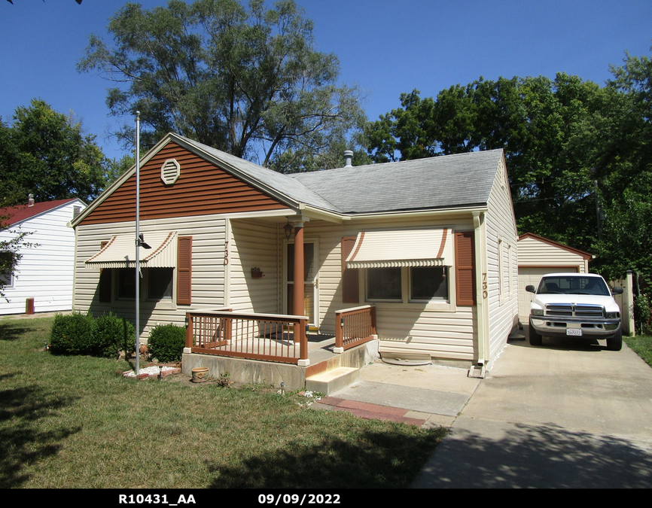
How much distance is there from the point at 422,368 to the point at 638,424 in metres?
3.95

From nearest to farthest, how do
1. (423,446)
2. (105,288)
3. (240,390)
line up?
(423,446) < (240,390) < (105,288)

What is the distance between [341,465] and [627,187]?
26.7m

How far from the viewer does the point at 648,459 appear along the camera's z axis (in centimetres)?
450

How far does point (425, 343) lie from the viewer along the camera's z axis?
9312 mm

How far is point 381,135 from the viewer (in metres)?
31.8

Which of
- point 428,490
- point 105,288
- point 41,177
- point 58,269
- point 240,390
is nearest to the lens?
point 428,490

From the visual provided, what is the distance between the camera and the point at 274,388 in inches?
286

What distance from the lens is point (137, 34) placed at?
24.9 metres

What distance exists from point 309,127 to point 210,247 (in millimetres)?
18475

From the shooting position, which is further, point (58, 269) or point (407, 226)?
point (58, 269)

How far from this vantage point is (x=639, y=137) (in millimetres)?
19266

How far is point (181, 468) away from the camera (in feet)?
13.9

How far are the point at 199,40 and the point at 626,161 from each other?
2509 centimetres

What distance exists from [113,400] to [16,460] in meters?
2.14

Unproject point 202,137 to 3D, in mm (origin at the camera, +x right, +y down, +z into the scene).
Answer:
(-7261, -6884, 25766)

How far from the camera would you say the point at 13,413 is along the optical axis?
5918 mm

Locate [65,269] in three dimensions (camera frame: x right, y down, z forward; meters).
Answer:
(-12.53, 0.72, 20.98)

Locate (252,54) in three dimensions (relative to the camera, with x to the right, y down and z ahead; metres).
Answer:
(-4.24, -11.52, 25.22)

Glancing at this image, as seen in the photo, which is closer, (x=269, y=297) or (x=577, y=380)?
(x=577, y=380)

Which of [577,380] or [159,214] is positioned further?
[159,214]

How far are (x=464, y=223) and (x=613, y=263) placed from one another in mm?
9443

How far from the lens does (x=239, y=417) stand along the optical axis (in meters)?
5.81
